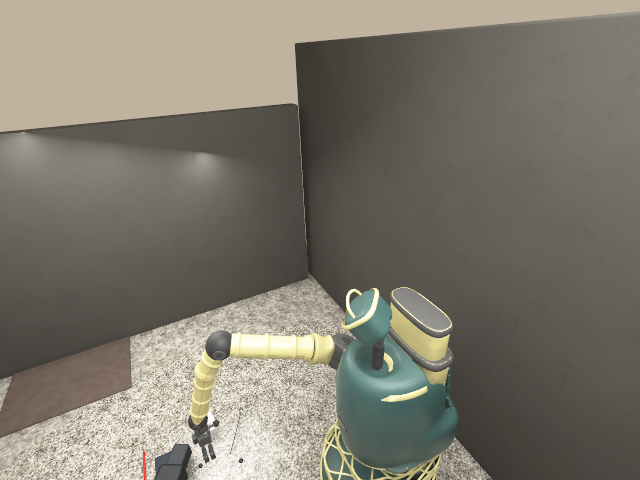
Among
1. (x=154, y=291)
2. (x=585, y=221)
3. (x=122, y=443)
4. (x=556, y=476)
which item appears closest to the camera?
(x=585, y=221)

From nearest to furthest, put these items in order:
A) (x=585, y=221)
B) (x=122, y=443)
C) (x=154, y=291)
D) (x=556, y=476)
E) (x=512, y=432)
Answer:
(x=585, y=221) → (x=556, y=476) → (x=512, y=432) → (x=122, y=443) → (x=154, y=291)

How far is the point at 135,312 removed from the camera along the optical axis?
260.9 cm

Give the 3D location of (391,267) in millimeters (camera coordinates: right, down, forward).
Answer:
(435, 167, 2044)

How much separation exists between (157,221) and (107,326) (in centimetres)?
92.4

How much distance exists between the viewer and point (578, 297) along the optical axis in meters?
1.110

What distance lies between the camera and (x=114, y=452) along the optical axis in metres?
1.896

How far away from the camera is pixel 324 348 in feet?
4.609

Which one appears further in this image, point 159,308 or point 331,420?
point 159,308

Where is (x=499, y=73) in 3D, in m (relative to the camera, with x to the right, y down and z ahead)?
(0.618, -0.574, 1.156)

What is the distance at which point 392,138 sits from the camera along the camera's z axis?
1.737 meters

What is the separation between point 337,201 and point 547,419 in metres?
1.687

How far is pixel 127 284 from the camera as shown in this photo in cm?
248.7

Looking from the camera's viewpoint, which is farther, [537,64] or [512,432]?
[512,432]

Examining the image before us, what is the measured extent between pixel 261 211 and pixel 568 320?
213.8cm

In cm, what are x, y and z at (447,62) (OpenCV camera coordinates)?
(50.5, -70.3, 133.0)

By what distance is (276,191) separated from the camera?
8.971 feet

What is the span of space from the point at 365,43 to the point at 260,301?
2.166 m

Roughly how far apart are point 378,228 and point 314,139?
0.923 metres

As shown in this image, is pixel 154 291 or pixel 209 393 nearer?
pixel 209 393

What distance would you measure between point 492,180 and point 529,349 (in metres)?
0.682

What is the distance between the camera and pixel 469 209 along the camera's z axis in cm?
141.4

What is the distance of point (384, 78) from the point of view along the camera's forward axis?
5.502 feet
